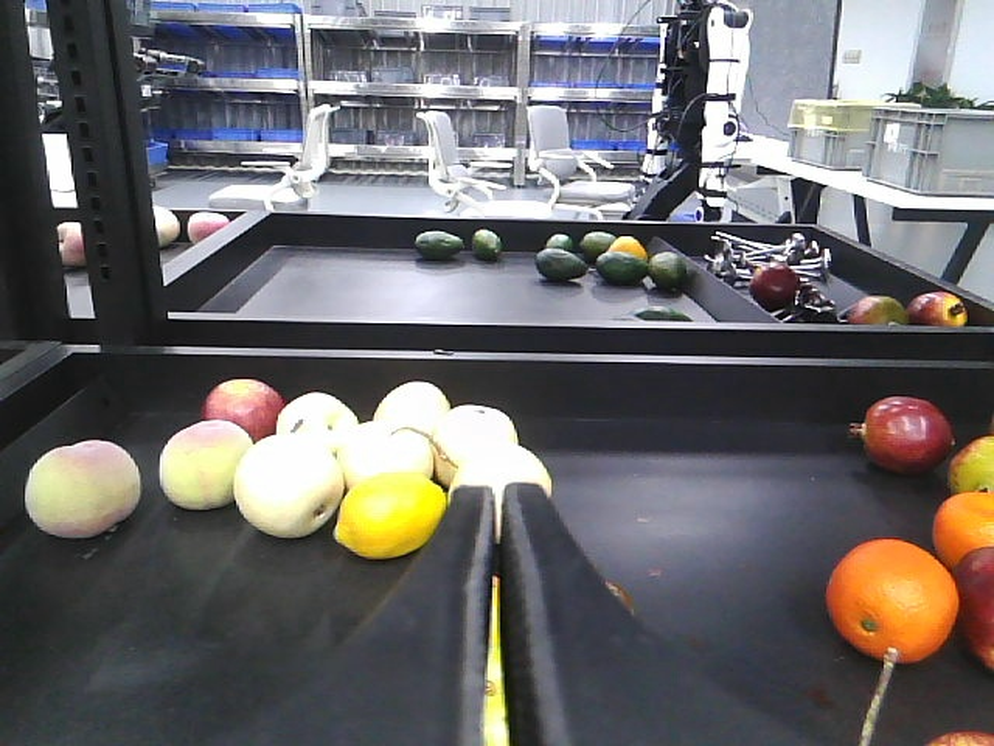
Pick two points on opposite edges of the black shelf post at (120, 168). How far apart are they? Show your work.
True span: about 7.7 cm
Endpoints: (75, 174), (146, 166)
Apparent span = sqrt((146 - 75)^2 + (174 - 166)^2) = 71 px
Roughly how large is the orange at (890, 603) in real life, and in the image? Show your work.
True span: about 7.8 cm
Endpoints: (859, 650), (925, 552)
Apparent span = sqrt((925 - 859)^2 + (650 - 552)^2) = 118 px
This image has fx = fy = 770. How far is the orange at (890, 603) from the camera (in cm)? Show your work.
Distance from the camera = focal length * true span / apparent span = 770 * 7.8 / 118 = 50.9 cm
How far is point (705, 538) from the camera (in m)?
0.650
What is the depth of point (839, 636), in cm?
54.0
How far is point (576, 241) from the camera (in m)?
1.599
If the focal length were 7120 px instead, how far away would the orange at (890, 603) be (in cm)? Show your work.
Distance from the camera = focal length * true span / apparent span = 7120 * 7.8 / 118 = 470.6 cm
